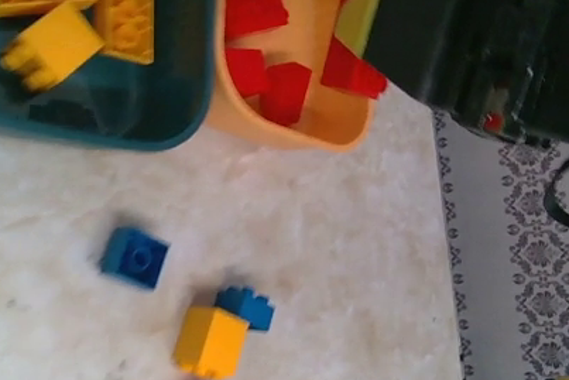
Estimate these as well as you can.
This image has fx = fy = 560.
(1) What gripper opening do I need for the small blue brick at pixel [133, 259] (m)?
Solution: Roughly 0.037 meters.
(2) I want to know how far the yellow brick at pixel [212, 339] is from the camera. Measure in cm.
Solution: Roughly 36.4 centimeters.
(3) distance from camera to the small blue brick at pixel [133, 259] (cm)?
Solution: Roughly 34.3 centimeters.
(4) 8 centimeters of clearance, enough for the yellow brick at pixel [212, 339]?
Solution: Yes.
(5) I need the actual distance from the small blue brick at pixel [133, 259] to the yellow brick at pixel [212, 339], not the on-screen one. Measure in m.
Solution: Roughly 0.076 meters.
